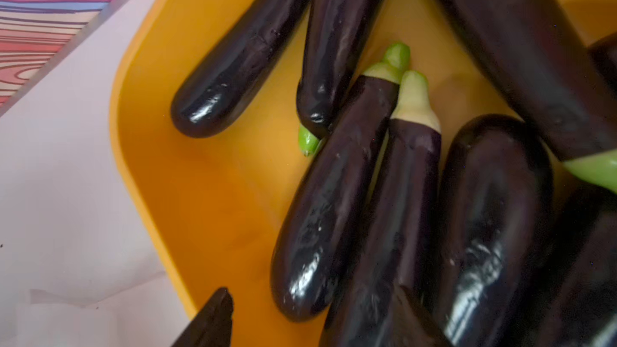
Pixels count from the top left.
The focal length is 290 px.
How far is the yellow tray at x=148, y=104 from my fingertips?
15.8 cm
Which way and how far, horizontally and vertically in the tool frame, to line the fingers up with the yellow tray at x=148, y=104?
left: 10.8 cm and up: 2.3 cm
